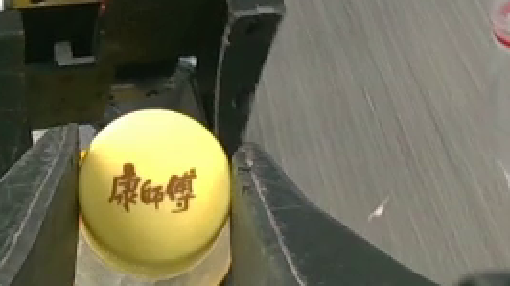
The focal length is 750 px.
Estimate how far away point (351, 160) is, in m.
0.594
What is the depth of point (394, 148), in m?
0.581
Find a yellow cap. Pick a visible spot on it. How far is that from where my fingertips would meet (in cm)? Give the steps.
Where the fingertips would meet: at (155, 149), depth ≈ 14.9 cm
Yellow cap: at (156, 169), depth ≈ 13.8 cm
Forward = object depth − fingertip depth = 13.8 − 14.9 = -1.1 cm
Right of the fingertips ≈ 0.0 cm
Down from the fingertips ≈ 0.2 cm
Distance = √(forward² + right² + down²) = √((-1.1)² + 0.0² + 0.2²) = 1.1 cm
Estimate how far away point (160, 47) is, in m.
0.287
